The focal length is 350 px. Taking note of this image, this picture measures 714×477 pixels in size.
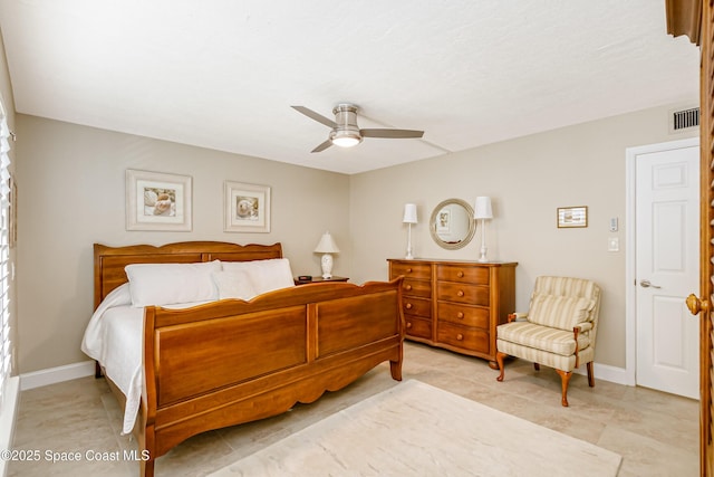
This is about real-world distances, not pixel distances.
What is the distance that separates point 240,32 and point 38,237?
2.83m

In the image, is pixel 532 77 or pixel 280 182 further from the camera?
pixel 280 182

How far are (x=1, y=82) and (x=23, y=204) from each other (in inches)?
60.5

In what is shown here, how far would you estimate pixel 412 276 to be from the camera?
14.2ft

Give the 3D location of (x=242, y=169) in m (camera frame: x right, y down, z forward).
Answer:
(-1.50, -0.91, 4.57)

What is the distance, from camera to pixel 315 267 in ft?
17.6

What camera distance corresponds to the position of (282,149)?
14.1ft

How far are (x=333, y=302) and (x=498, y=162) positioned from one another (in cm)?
261

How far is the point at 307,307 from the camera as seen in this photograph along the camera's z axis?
101 inches

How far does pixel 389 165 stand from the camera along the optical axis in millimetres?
5188

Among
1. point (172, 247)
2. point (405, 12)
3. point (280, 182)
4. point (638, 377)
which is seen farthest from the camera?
point (280, 182)

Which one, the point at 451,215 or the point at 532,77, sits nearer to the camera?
the point at 532,77

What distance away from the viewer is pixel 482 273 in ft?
12.0

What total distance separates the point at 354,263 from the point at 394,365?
104 inches

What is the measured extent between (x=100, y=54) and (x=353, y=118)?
172 cm

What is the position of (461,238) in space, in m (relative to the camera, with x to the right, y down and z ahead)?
(1.30, 0.00, 4.37)

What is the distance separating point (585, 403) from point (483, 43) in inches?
110

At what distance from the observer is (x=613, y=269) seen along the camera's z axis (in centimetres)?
324

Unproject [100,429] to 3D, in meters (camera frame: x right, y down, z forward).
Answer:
(-1.79, 1.33, 2.44)

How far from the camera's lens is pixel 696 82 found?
2.51 metres

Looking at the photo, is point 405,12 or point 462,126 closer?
point 405,12

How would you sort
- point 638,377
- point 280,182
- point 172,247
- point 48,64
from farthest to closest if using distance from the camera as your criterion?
point 280,182, point 172,247, point 638,377, point 48,64

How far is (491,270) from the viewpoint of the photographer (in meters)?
3.58
